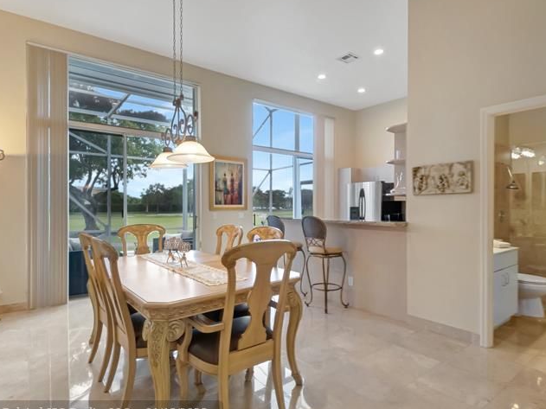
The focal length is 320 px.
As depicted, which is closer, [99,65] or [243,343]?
[243,343]

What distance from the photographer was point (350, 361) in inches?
101

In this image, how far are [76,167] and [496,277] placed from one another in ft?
17.1

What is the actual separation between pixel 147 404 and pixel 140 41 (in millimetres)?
4327

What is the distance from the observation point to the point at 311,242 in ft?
13.1

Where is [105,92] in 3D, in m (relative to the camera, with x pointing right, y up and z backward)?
(-2.38, 1.59, -4.57)

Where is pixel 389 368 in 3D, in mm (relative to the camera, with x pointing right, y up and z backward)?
(904, -1270, -2449)

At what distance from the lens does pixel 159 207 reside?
16.6ft

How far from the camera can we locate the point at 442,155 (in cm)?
312

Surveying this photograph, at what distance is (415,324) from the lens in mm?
3302

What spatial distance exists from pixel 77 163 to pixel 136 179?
30.7 inches

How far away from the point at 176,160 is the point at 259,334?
1.60 metres

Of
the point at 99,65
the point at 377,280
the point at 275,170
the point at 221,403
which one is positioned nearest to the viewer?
the point at 221,403

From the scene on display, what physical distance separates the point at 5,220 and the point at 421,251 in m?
4.66

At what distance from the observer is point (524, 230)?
4.18 meters

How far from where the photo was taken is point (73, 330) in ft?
10.7

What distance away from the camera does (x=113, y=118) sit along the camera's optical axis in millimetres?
4591

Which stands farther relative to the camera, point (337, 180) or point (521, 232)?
point (337, 180)

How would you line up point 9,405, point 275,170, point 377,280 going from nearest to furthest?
point 9,405
point 377,280
point 275,170

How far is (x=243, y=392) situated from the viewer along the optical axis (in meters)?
2.16

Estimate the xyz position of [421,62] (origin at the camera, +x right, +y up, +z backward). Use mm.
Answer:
(1550, 1476, -3289)

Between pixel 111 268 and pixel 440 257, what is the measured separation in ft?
9.48

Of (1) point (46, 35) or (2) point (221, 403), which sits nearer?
(2) point (221, 403)
